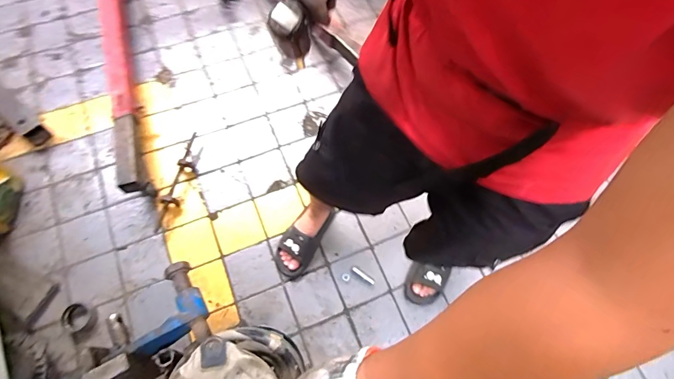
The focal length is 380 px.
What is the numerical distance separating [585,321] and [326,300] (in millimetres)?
1038

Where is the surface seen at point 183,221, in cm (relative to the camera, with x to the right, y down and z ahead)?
(-51.4, 10.8, 127.7)

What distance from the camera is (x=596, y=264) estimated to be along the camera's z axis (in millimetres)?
209

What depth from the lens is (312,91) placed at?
4.858 feet

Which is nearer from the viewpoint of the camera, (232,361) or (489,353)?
(489,353)

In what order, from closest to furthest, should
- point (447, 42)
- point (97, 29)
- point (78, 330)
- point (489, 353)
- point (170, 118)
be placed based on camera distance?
point (489, 353) < point (447, 42) < point (78, 330) < point (170, 118) < point (97, 29)

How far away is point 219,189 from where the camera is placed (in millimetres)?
1327

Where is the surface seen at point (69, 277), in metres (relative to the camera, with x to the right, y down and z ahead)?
(-0.846, 0.279, 1.204)

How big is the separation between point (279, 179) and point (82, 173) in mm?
698

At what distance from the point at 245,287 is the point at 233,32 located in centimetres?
103.4

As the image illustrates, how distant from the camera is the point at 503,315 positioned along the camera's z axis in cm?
25.2

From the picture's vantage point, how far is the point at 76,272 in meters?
1.211

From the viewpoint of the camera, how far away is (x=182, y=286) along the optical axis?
51.8 centimetres

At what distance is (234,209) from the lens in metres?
1.305

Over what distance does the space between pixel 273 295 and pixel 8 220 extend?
92.4 centimetres

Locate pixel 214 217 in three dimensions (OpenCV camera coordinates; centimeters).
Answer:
(-41.6, 9.5, 129.0)

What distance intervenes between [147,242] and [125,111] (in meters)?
0.449

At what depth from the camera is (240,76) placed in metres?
1.503

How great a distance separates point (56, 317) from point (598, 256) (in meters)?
1.415

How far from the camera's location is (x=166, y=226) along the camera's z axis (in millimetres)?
1255

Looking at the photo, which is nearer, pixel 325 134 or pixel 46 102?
pixel 325 134

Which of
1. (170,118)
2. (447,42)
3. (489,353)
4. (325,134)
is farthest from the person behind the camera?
(170,118)

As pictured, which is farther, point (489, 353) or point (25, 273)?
point (25, 273)
